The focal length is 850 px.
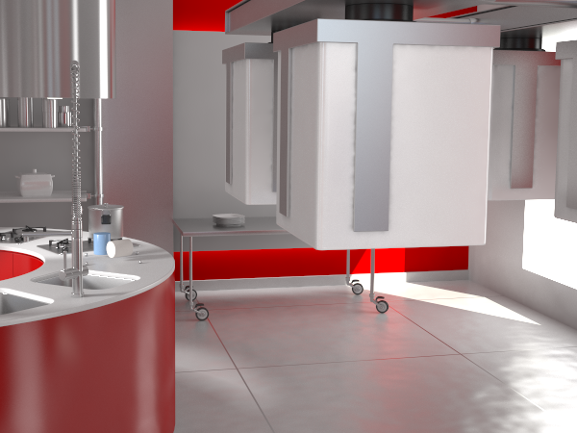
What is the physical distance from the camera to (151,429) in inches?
145

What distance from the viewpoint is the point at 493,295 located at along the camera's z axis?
24.2 feet

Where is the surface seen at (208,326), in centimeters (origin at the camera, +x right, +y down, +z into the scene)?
(-59, 80, 627)

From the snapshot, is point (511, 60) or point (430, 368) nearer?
point (511, 60)

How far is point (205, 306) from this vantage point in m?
6.88

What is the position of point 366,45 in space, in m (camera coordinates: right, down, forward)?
(0.04, -0.09, 0.45)

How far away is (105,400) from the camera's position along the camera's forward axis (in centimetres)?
335

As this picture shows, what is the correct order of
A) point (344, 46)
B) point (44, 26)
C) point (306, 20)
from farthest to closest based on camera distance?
point (44, 26)
point (306, 20)
point (344, 46)

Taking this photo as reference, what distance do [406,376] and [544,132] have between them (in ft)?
15.2

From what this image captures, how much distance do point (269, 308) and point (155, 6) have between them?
8.38 ft

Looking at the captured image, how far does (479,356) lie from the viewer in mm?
5614

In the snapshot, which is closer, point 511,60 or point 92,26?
point 511,60

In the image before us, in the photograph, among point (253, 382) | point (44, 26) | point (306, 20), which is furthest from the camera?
point (253, 382)

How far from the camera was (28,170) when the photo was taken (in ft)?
21.9

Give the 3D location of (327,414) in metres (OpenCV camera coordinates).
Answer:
(0.21, 1.05, 4.56)

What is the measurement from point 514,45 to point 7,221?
21.1 ft

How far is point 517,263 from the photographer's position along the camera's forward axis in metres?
7.11

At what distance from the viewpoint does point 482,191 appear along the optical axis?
0.47 m

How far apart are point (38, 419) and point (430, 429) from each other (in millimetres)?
2079

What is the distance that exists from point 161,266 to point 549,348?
3.06 meters

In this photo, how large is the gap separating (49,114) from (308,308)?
249cm

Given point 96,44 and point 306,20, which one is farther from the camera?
point 96,44

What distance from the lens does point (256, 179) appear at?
65 centimetres
